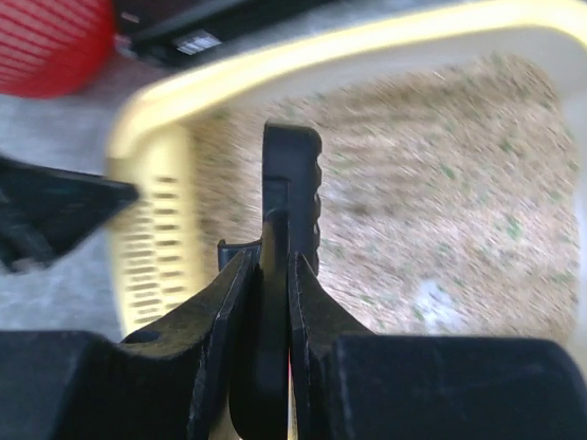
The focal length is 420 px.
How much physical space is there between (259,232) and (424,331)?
0.16m

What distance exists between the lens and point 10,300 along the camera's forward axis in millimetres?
482

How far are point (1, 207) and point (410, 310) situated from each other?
0.30 meters

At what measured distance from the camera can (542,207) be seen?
1.016ft

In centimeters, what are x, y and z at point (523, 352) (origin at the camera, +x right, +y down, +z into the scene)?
(1.9, 1.1, 3.4)

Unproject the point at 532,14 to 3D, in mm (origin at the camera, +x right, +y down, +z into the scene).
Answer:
(124, -107, 213)

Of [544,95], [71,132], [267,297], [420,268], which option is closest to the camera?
[267,297]

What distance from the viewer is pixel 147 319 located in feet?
1.06

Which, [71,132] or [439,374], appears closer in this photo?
[439,374]

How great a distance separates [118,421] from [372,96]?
1.064ft

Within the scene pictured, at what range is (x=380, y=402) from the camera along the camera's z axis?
0.104 ft

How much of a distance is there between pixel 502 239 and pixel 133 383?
330mm

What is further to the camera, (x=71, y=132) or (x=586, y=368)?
(x=71, y=132)

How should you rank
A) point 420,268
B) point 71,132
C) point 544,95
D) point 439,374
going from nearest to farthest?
1. point 439,374
2. point 544,95
3. point 420,268
4. point 71,132

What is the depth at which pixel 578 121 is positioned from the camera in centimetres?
29.1

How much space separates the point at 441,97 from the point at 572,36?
10.1 centimetres

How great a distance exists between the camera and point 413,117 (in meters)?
0.33

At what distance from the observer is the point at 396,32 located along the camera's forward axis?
0.21m

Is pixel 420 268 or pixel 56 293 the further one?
pixel 56 293

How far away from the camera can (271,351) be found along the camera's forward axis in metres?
0.10

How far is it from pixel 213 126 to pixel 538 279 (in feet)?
0.96

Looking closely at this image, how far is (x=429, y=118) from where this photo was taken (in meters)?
0.32

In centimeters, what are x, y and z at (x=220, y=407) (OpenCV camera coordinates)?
(-1.3, 3.4, 7.6)
